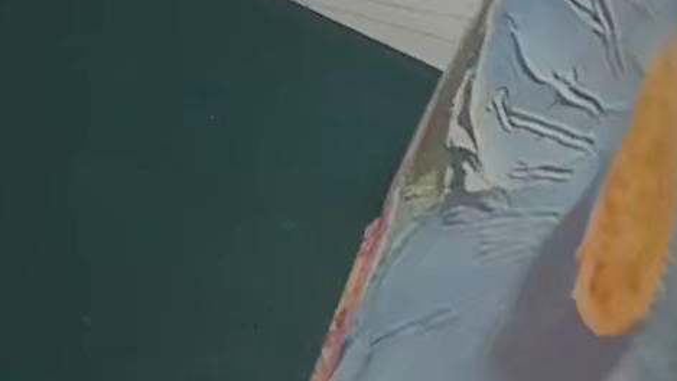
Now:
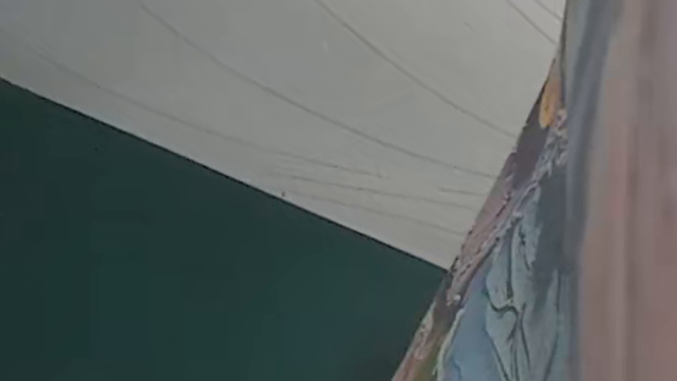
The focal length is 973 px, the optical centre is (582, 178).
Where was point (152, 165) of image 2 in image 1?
out of view
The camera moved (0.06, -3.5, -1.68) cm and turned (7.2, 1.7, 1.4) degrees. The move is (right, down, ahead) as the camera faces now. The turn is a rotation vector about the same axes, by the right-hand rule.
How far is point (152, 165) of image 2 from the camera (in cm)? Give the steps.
Same point in image 1: out of view, so can't triangulate
Depth ≈ 64.6 cm
